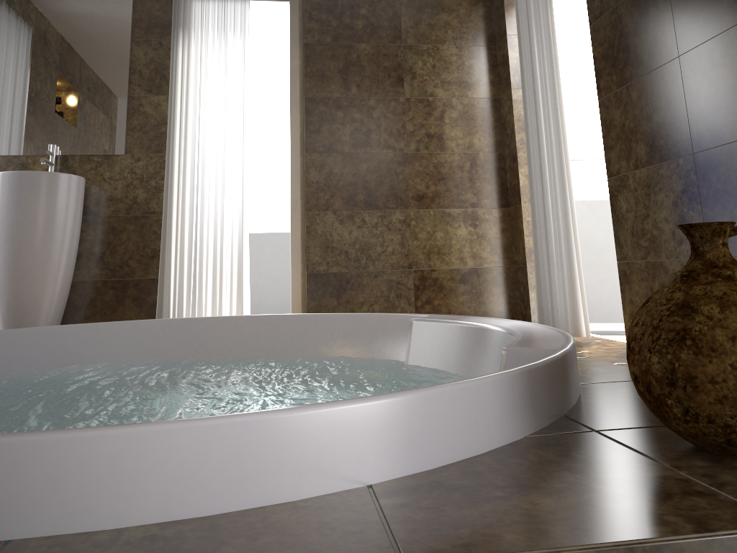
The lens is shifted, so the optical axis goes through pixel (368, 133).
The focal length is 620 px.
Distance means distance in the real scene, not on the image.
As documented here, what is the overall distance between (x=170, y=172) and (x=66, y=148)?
0.61m

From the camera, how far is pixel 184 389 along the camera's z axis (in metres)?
1.52

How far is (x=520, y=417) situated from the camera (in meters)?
0.83

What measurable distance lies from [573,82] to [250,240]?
3638 millimetres

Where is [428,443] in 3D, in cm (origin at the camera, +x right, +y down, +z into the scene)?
(7, 36, 72)

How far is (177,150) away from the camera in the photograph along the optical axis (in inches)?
145

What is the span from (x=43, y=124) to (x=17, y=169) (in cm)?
29

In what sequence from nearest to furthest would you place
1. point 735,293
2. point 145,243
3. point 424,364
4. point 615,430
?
point 735,293 < point 615,430 < point 424,364 < point 145,243

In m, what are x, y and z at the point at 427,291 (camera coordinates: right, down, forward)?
(0.35, 0.94, 3.71)

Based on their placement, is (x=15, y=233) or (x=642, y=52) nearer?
(x=642, y=52)

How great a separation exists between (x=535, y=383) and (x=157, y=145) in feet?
10.4

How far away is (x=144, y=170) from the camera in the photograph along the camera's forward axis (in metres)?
3.63

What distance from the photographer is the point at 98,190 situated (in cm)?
358

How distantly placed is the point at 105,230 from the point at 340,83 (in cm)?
162

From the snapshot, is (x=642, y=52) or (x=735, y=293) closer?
(x=735, y=293)

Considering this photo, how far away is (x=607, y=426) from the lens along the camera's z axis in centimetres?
87

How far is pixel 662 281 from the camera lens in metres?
2.34

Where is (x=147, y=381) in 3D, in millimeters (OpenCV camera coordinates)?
(-583, 657, 1645)

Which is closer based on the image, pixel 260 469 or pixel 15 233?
pixel 260 469

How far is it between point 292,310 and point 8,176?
1.69 metres

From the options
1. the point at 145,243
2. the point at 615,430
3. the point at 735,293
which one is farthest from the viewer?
the point at 145,243

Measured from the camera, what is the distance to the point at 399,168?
3852 mm

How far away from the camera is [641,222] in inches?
97.5
